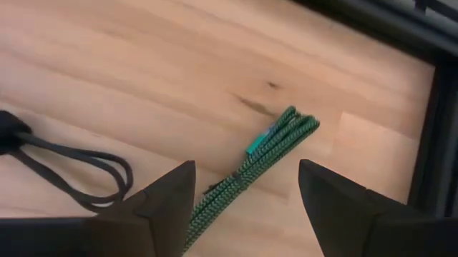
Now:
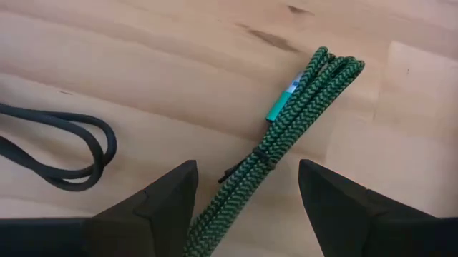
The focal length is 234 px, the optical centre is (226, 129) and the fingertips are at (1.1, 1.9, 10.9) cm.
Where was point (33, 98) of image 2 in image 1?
[73, 139]
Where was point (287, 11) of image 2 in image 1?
[267, 87]
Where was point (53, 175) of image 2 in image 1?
[84, 200]
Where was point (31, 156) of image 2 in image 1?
[68, 184]
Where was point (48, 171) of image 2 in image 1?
[80, 196]
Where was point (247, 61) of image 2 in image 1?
[235, 120]
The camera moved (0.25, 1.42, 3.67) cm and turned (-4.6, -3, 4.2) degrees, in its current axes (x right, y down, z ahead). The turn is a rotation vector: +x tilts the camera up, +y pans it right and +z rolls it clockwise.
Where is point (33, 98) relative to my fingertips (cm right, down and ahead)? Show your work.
Same point in image 1: (73, 139)
Lens distortion: small
Corrected for the turn = (73, 139) rotated by (4.6, 3, -4.2) degrees = (91, 131)
Shift in x = 91 - 33 = 58 px
Pixels from centre = 91 - 226 = -135 px
Depth = (focal length * move right - pixels from centre * move ahead) / shift = (234 * 0.25 - (-135) * 3.67) / 58 = (58.5 - (-495.45)) / 58 = 553.95 / 58 = 9.6 cm
Right of the camera = (x - centre x) * depth / focal length = (33 - 226) * 9.6 / 234 = -7.9 cm
Down from the camera = (y - centre y) * depth / focal length = (98 - 129) * 9.6 / 234 = -1.3 cm
Offset = (right, down, depth) - fingertips = (-7.9, -1.3, 9.6) - (1.1, 1.9, 10.9) = (-9.0, -3.2, -1.3) cm
If I closed now, would that point be between the fingertips? no
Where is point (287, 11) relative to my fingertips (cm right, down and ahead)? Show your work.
Same point in image 1: (267, 87)
Lens distortion: small
Corrected for the turn = (267, 87) rotated by (4.6, 3, -4.2) degrees = (277, 63)
Shift in y = 63 - 11 = 52 px
Pixels from centre = 63 - 129 = -66 px
Depth = (focal length * move down - pixels from centre * move ahead) / shift = (234 * 1.42 - (-66) * 3.67) / 52 = (332.28 - (-242.22)) / 52 = 574.5 / 52 = 11.0 cm
Right of the camera = (x - centre x) * depth / focal length = (287 - 226) * 11.0 / 234 = 2.9 cm
Down from the camera = (y - centre y) * depth / focal length = (11 - 129) * 11.0 / 234 = -5.5 cm
Offset = (right, down, depth) - fingertips = (2.9, -5.5, 11.0) - (1.1, 1.9, 10.9) = (1.8, -7.4, 0.1) cm
If I closed now, would that point be between the fingertips? no
